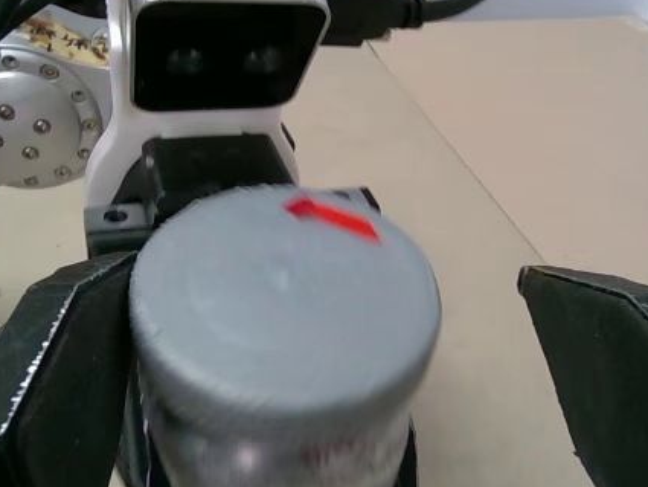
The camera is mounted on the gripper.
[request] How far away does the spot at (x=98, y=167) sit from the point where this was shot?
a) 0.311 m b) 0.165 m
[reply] b
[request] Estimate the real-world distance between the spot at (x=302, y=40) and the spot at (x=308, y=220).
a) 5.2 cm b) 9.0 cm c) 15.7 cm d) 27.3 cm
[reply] a
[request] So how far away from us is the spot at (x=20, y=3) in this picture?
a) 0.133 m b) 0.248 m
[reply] a
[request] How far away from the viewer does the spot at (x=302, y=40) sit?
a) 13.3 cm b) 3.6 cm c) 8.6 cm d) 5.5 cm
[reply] a
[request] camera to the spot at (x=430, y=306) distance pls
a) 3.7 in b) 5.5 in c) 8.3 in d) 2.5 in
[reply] a
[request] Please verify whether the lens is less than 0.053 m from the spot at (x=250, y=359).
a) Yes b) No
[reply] b
